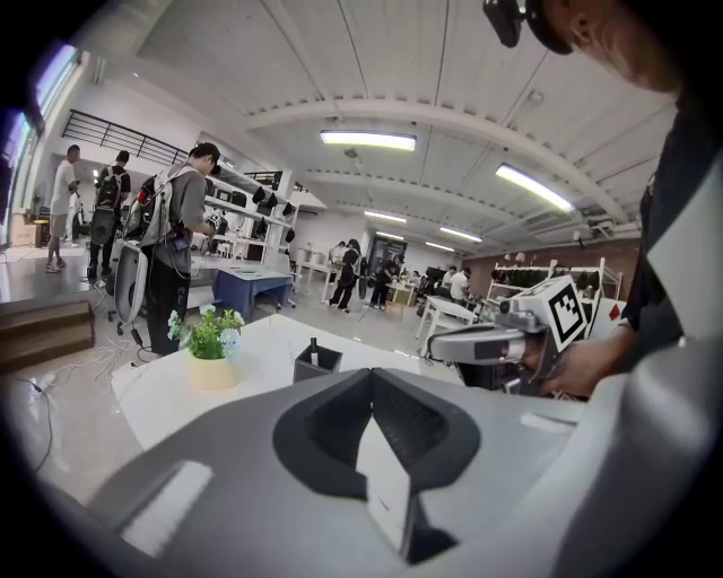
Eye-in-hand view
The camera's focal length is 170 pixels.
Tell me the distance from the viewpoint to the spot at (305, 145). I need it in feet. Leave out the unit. 7.9
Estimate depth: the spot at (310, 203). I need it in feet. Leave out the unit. 15.6
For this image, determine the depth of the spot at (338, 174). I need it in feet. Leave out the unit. 11.1
